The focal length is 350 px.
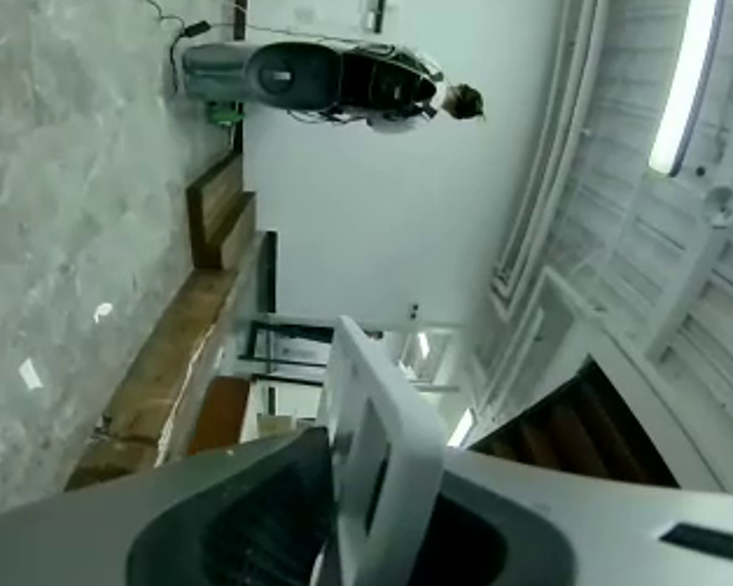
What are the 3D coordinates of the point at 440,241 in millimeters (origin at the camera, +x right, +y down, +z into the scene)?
(680, -468, 3198)

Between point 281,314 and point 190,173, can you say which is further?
point 281,314

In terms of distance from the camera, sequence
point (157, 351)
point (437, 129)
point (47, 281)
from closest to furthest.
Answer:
point (47, 281), point (157, 351), point (437, 129)

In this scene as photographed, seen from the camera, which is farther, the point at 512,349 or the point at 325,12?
the point at 512,349

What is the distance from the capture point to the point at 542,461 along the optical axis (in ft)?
7.445

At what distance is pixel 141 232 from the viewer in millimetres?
1313

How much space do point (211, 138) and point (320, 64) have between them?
39.04 inches

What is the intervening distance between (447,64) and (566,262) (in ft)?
6.264

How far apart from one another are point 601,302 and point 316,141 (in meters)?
2.535

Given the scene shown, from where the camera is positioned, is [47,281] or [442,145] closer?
[47,281]

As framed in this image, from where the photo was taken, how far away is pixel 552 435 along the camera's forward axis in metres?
2.403

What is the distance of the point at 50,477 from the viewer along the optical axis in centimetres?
79.2

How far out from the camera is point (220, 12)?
1.736m

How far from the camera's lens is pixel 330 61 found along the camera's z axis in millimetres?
1420

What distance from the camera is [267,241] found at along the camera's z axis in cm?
303.2

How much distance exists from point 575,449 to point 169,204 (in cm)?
290.8

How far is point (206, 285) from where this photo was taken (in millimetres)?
1887

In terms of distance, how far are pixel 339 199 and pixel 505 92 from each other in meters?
1.628

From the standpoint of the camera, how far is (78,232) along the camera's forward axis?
2.920 feet

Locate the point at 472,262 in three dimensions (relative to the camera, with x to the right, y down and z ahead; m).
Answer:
(1.034, -0.287, 3.367)

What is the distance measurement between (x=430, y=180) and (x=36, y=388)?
2861 millimetres

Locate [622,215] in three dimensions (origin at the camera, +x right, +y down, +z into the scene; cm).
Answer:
(180.7, -50.8, 218.3)

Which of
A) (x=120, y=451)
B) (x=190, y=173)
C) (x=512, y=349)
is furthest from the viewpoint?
(x=512, y=349)
